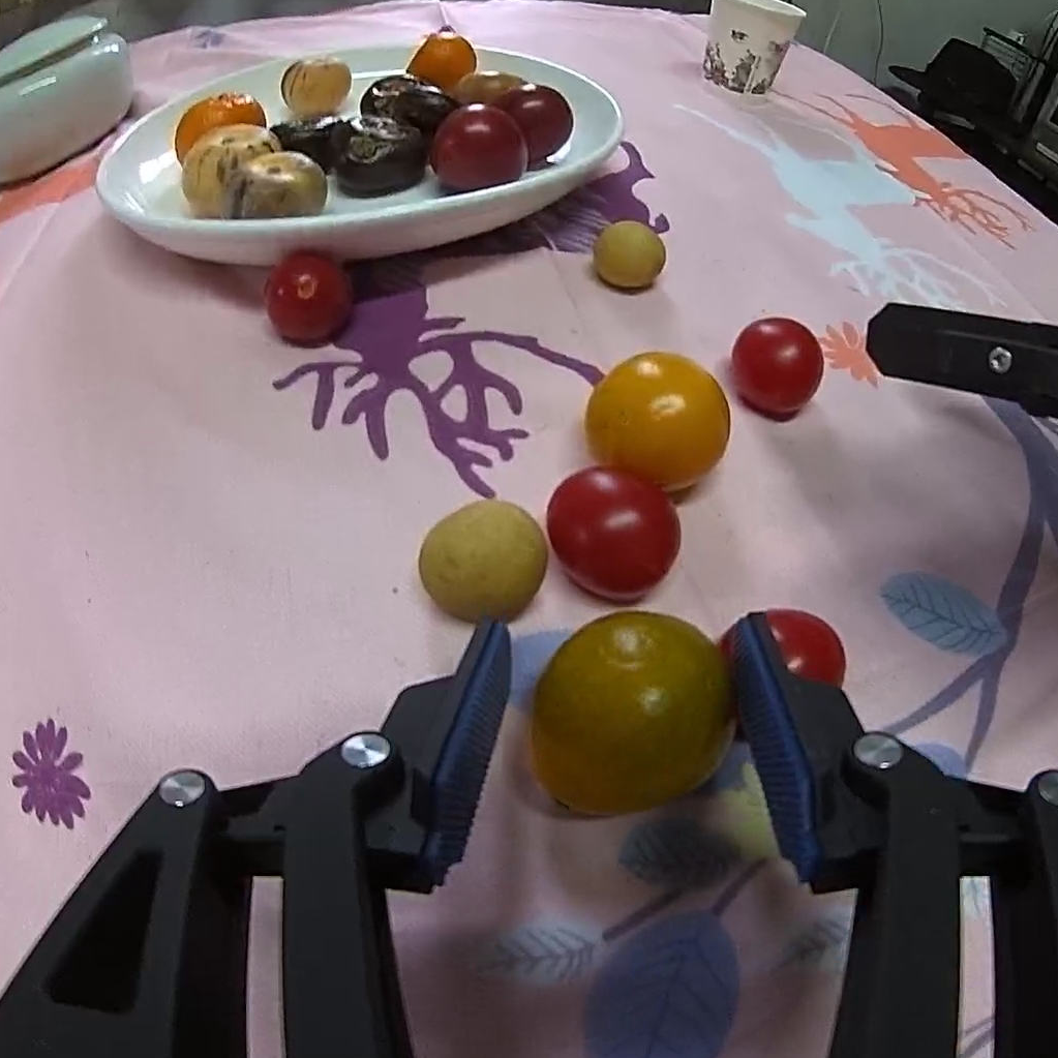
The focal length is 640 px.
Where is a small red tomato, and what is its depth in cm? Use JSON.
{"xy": [776, 352], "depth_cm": 19.0}
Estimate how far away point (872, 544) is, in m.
0.177
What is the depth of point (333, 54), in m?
0.307
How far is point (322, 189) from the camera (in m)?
0.200
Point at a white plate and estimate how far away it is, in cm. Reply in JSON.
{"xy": [139, 183], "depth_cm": 20.8}
